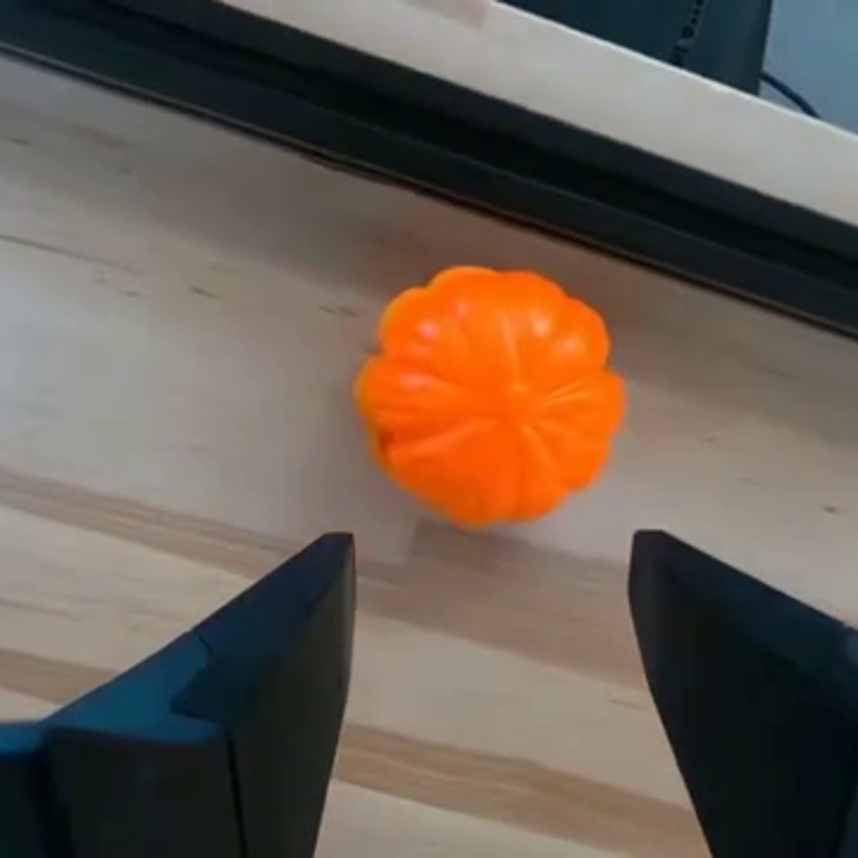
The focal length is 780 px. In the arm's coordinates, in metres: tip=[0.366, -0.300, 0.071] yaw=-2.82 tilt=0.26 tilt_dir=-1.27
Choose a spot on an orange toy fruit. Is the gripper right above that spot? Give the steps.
Orange toy fruit: at (492, 394)
Going straight down, the gripper lands at: (481, 508)
Error right in the image ~ 0.002 m
Error up in the image ~ 0.022 m
Image right, in the arm's axes = (cos(yaw), sin(yaw)) = (cos(-2.82), sin(-2.82)) = (-0.949, -0.316)
Image up, in the arm's axes = (-sin(yaw), cos(yaw)) = (0.316, -0.949)
Move = error right * image right + error up * image up = 0.002 * (-0.949, -0.316) + 0.022 * (0.316, -0.949) = (0.005, -0.022) m
Goal = tip + move = (0.366, -0.300) + (0.005, -0.022) = (0.371, -0.322) m
Length of the move = sqrt(0.005**2 + (-0.022)**2) = 0.023 m
Lined up (within 0.02 m)? 0.023 >= 0.02, so no
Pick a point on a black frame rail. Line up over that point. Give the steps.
Black frame rail: at (606, 177)
Going straight down, the gripper lands at: (481, 508)
Error right in the image ~ 0.029 m
Error up in the image ~ 0.068 m
Image right, in the arm's axes = (cos(yaw), sin(yaw)) = (cos(-2.82), sin(-2.82)) = (-0.949, -0.316)
Image up, in the arm's axes = (-sin(yaw), cos(yaw)) = (0.316, -0.949)
Move = error right * image right + error up * image up = 0.029 * (-0.949, -0.316) + 0.068 * (0.316, -0.949) = (-0.006, -0.074) m
Goal = tip + move = (0.366, -0.300) + (-0.006, -0.074) = (0.360, -0.374) m
Length of the move = sqrt((-0.006)**2 + (-0.074)**2) = 0.074 m
Lined up before moving (within 0.02 m)? 0.074 >= 0.02, so no
